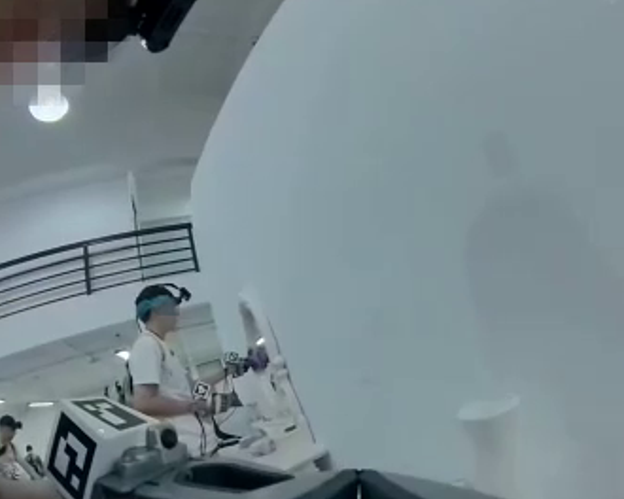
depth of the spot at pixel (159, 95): 486.1 cm
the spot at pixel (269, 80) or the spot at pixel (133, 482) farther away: the spot at pixel (269, 80)
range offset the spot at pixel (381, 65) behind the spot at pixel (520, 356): 24.6 cm
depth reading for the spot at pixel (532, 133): 32.2 cm
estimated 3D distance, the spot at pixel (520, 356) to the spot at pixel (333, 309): 55.7 cm
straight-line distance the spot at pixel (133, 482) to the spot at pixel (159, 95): 614.7 cm
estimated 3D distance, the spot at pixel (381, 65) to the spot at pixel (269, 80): 71.5 cm
